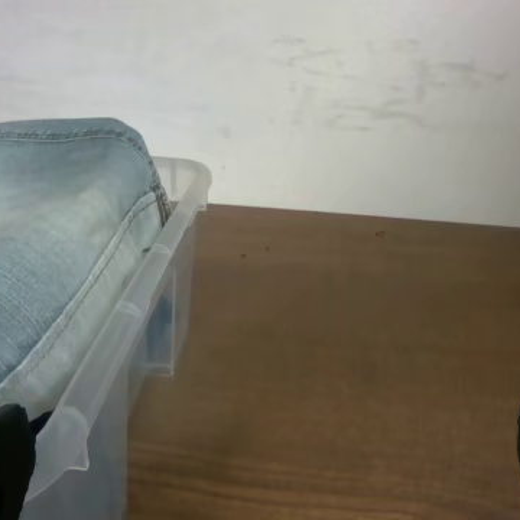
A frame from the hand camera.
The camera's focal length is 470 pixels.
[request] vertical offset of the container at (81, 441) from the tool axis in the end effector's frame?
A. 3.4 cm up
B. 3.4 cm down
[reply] B.
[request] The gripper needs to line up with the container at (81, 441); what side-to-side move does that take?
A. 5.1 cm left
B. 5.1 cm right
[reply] A.
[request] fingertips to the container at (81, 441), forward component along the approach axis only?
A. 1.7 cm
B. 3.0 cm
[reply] B.
